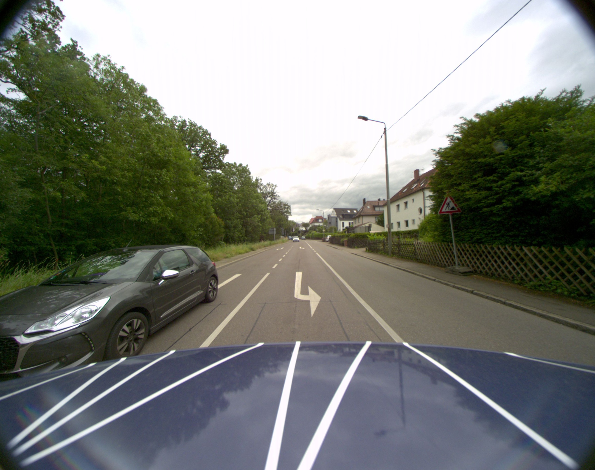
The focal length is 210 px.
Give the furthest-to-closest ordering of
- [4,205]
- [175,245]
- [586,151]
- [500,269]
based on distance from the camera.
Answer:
1. [175,245]
2. [4,205]
3. [500,269]
4. [586,151]

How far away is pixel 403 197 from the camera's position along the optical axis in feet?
105

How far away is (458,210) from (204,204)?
17.3m

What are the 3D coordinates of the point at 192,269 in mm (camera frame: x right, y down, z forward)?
(-2256, 672, 4433)

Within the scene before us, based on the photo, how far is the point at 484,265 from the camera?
22.5ft

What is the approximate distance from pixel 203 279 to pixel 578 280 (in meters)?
8.49

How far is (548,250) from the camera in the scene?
5.33 m

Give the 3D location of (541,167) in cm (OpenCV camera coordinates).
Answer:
(572, -163, 491)

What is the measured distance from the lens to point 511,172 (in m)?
6.03

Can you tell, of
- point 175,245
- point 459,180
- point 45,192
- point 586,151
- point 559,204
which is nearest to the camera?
point 586,151

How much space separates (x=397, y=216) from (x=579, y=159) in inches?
1233

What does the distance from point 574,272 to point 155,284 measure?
8.69 meters

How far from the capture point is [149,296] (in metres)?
3.19

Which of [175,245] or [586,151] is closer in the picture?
[586,151]

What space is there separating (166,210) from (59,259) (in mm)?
6075

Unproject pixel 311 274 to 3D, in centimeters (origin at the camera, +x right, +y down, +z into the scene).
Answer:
(55, 159, 890)

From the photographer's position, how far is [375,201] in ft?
192

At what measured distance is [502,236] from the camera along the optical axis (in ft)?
20.3

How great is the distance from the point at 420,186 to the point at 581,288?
28167 mm

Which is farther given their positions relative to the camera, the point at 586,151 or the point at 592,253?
the point at 592,253

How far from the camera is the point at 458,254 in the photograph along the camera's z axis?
7.69 m

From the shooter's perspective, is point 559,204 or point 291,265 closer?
point 559,204

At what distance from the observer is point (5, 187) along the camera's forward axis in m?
7.60
